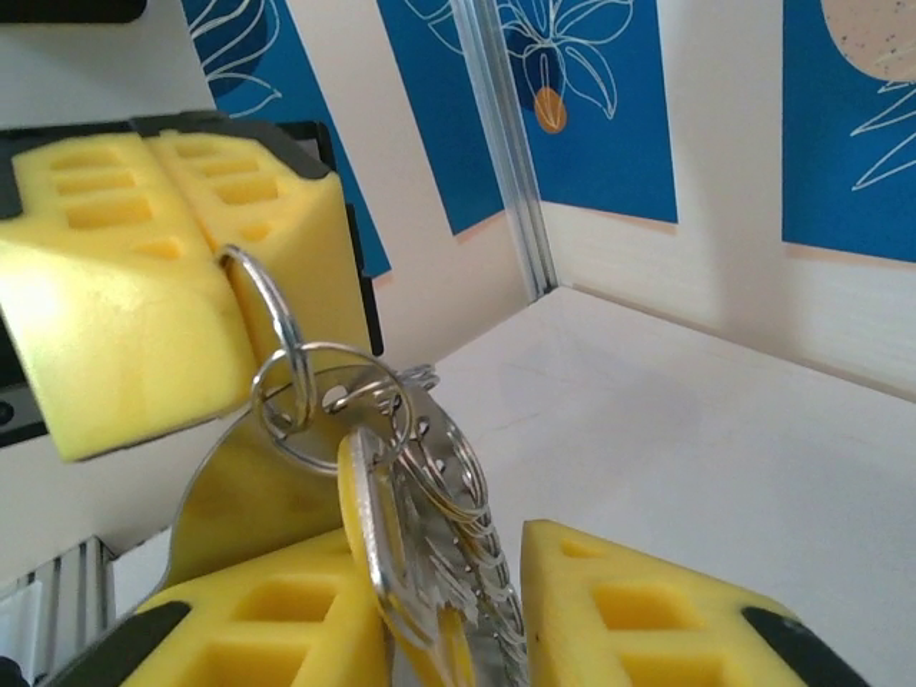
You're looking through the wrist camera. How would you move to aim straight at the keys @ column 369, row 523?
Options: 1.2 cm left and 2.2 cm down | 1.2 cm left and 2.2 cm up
1.2 cm left and 2.2 cm up
